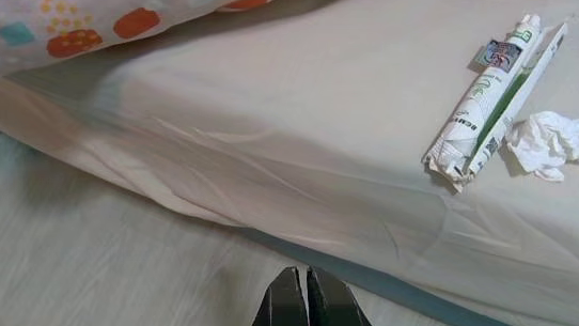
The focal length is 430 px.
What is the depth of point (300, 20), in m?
0.32
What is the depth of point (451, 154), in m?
0.28
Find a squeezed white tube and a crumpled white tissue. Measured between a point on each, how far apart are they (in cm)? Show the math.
Squeezed white tube: at (487, 98), depth ≈ 27.8 cm
Crumpled white tissue: at (550, 142), depth ≈ 26.5 cm
Gap in the image plane ≈ 4.5 cm
Depth gap = 27.8 − 26.5 = 1.3 cm
Straight-line distance = √(gap in the image plane² + depth gap²) = √(4.5² + 1.3²) = 4.7 cm
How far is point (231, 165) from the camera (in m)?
0.38
